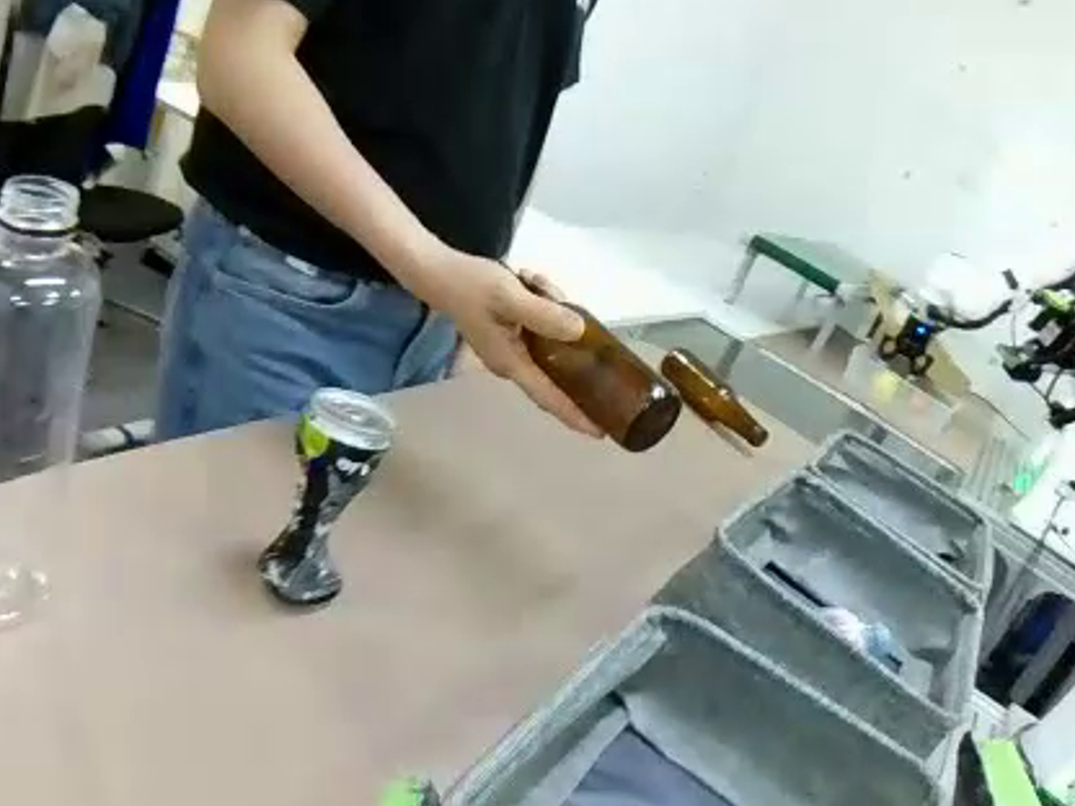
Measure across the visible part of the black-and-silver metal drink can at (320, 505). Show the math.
Actual size ≈ 13.2 cm
Edges: (287, 603), (358, 395)
Size in the image = √((358 - 287)² + (603 - 395)²) = 220 px
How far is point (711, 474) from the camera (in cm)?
102.8
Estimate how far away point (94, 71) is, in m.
1.196
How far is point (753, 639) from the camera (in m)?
0.621
